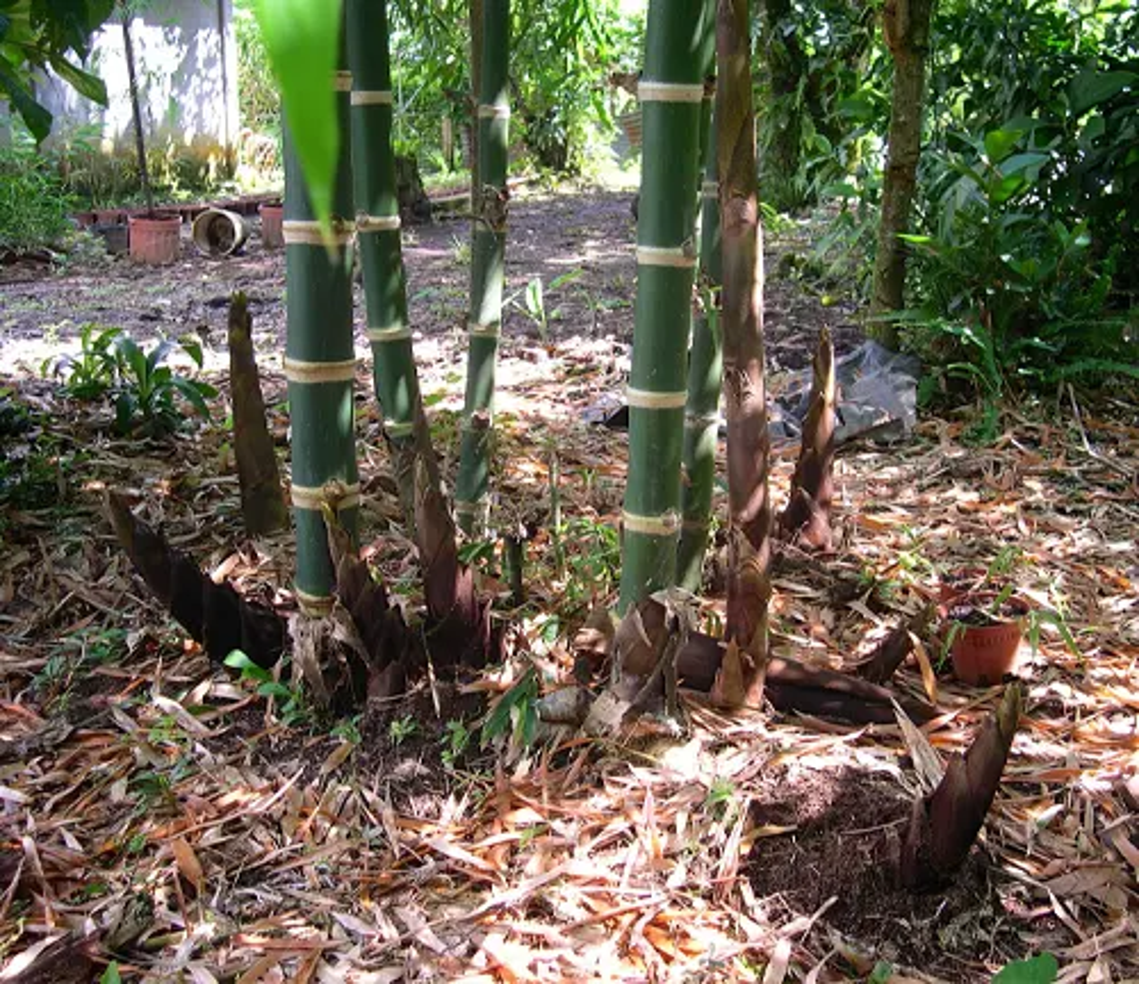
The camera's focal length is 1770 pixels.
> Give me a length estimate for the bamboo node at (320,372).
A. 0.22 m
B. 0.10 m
B.
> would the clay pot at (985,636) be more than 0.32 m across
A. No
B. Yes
A.
